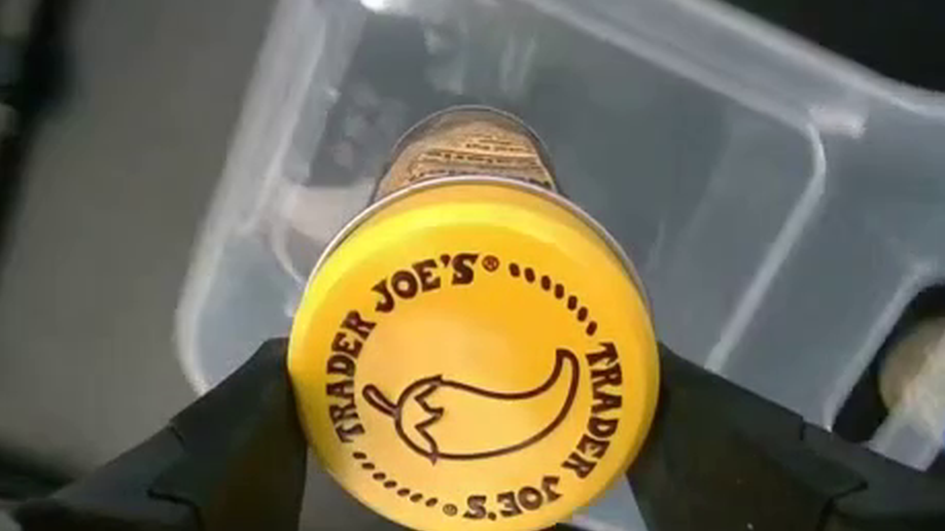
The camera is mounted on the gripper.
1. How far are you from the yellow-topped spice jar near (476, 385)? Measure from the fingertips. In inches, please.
1.0 inches.
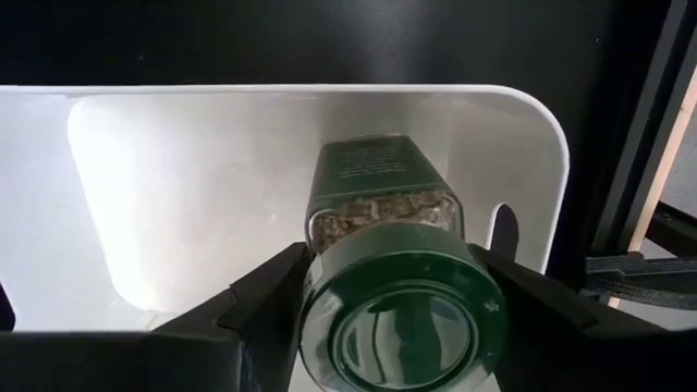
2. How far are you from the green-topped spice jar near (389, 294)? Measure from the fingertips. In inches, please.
1.7 inches.
